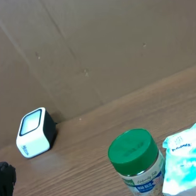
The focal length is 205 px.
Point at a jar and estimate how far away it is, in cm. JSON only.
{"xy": [137, 164], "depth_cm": 25.2}
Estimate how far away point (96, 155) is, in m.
0.44
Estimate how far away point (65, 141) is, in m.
0.57
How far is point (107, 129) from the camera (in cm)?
52.0
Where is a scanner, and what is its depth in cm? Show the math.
Location: (34, 132)
Edge pixels: (16, 142), (55, 123)
Size in pixels = √((55 − 16)² + (142 − 123)²) = 43 px
True size ≈ 12.6 cm
Distance from the camera = focal length × true size / size in pixels = 205 × 12.6 / 43 = 60.1 cm
